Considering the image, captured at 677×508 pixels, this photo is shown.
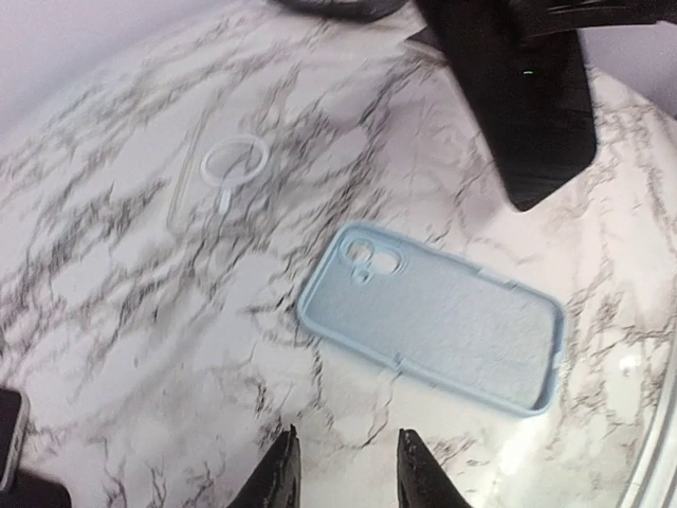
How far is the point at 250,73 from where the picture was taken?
336 mm

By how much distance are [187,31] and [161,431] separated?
52.2 cm

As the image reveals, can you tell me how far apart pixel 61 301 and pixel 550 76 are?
0.32 meters

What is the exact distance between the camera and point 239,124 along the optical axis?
288mm

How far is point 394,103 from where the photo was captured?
1.001 feet

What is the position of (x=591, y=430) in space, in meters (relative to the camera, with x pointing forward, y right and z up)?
(0.159, 0.145, -0.099)

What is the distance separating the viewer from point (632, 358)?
0.18 metres

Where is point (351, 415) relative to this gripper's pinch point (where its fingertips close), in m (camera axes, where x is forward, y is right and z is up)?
(0.077, 0.002, -0.025)

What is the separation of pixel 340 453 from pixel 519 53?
0.659 ft

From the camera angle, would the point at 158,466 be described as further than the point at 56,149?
No

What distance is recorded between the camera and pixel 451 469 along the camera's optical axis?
0.15 meters

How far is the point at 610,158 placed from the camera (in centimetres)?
28.3

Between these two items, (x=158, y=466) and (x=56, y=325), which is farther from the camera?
(x=56, y=325)

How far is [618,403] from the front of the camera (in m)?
0.17

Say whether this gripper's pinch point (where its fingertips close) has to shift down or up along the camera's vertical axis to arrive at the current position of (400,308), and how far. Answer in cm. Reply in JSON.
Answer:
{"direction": "up", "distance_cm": 2.6}

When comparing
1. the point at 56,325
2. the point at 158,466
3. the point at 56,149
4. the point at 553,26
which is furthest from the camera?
the point at 56,149

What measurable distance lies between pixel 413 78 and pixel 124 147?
0.29m

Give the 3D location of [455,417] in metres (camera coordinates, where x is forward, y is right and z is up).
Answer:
(0.169, 0.058, -0.081)

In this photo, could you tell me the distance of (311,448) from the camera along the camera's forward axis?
16.1cm

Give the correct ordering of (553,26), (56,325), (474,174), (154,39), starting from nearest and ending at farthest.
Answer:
(553,26) → (56,325) → (474,174) → (154,39)

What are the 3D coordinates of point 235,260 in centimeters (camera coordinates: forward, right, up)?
(21.6, -6.8, 0.0)

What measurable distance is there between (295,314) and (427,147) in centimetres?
17.1

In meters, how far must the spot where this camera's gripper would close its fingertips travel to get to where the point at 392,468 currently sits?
0.08

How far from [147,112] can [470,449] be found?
393 mm

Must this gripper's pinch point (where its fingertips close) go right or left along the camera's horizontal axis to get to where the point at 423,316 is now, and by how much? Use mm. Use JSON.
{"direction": "right", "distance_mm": 44}

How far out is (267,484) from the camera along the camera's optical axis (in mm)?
66
